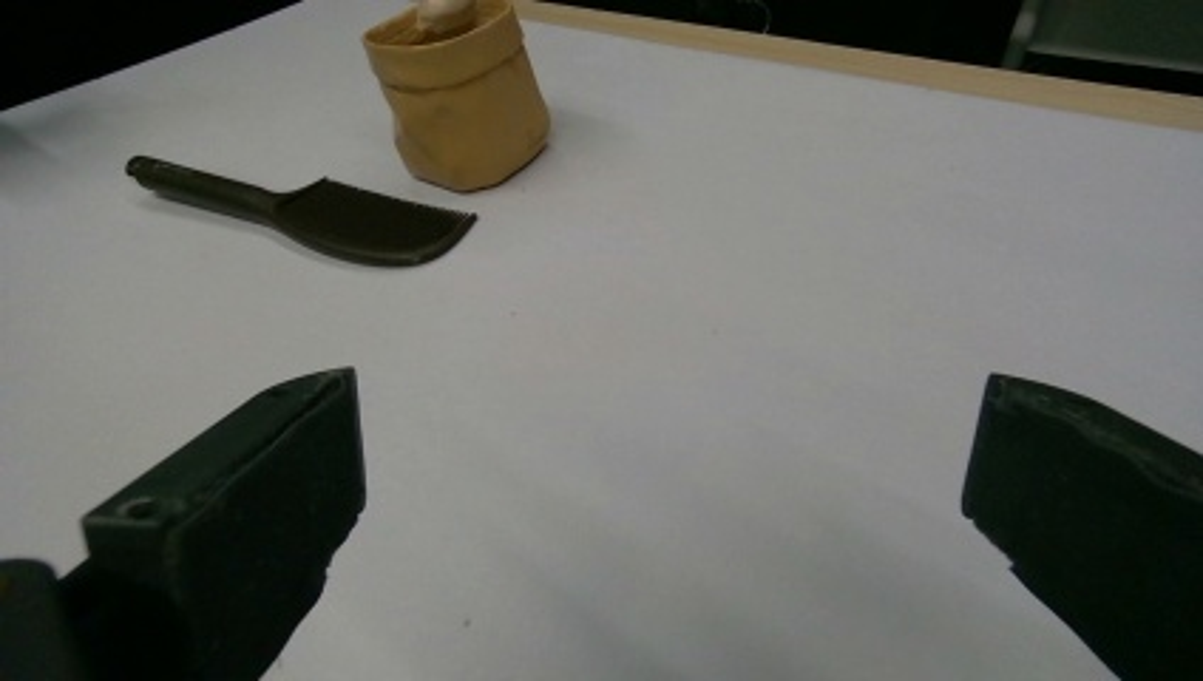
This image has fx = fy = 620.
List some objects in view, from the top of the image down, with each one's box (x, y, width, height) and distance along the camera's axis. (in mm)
- tan fabric pouch: [363, 0, 187, 193]; 299 mm
- dark green spatula: [125, 156, 352, 111]; 316 mm

